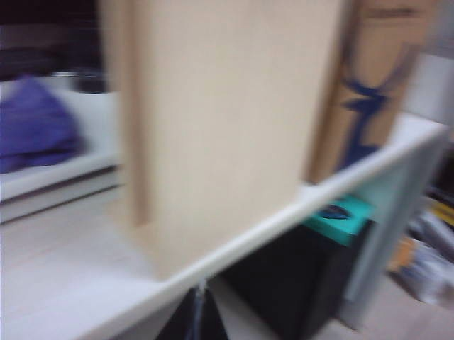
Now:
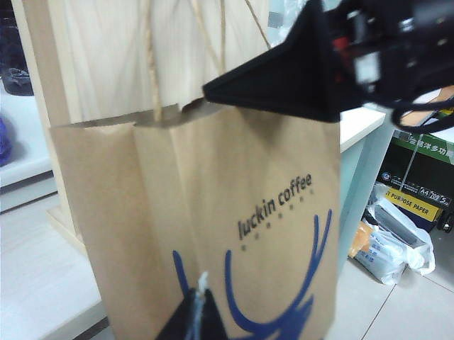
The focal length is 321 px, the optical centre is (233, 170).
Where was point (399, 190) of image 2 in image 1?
[447, 205]
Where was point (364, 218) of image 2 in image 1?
[408, 232]
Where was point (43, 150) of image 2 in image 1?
[108, 145]
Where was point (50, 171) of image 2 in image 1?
[113, 165]
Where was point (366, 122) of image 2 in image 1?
[417, 133]
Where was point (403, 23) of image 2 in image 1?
out of view
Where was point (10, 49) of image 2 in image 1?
[79, 47]
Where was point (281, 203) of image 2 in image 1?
moved
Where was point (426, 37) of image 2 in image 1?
out of view
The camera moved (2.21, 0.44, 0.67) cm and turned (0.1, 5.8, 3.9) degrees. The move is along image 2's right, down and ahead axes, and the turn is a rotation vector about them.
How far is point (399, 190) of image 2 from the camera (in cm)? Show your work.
Match in image 1: (447, 205)
Lens distortion: small
Without the rotation = (447, 205) rotated by (-0.1, -5.8, -3.9) degrees = (405, 191)
Disparity in x = 405 - 399 = 6 px, too small to triangulate
Depth by eye ≈ 119.8 cm
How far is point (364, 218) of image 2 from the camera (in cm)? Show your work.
Match in image 1: (408, 232)
Lens distortion: small
Without the rotation = (408, 232) rotated by (-0.1, -5.8, -3.9) degrees = (372, 219)
Disparity in x = 372 - 364 = 8 px, too small to triangulate
Depth by eye ≈ 112.9 cm
